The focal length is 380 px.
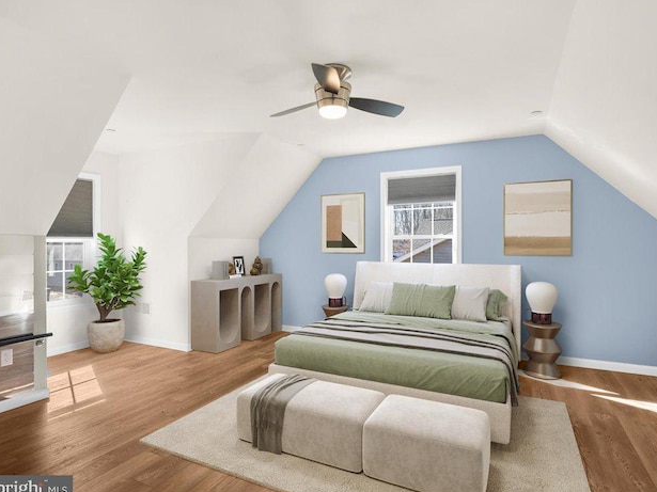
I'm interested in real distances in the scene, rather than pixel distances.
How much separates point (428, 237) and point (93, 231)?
443 centimetres

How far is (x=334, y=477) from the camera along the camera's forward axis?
7.27 feet

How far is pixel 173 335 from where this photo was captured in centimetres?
498

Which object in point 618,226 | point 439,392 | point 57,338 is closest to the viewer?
point 439,392

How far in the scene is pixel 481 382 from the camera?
256cm

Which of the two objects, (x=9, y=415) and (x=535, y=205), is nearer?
(x=9, y=415)

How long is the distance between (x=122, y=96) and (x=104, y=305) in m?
2.75

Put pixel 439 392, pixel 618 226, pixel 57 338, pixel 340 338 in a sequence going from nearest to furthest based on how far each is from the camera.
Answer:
1. pixel 439 392
2. pixel 340 338
3. pixel 618 226
4. pixel 57 338

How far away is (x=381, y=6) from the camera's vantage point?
2.00 m

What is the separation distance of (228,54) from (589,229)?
12.8 feet

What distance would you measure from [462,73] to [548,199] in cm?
218

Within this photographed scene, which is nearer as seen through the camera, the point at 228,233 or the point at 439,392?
the point at 439,392

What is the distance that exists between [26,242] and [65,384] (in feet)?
4.56

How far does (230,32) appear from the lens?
224 cm

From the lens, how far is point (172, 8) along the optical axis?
6.58 ft

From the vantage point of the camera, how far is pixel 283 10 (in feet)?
6.67

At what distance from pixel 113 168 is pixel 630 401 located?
21.0ft

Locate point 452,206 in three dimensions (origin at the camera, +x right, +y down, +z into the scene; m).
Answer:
(1.56, -0.50, 4.81)

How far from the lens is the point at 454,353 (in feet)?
9.39

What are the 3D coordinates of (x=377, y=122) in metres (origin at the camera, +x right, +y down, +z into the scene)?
(0.50, -1.27, 3.91)

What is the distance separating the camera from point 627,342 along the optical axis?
3.93 m

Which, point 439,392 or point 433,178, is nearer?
point 439,392

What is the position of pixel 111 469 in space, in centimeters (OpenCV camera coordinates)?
(-130, 134, 230)
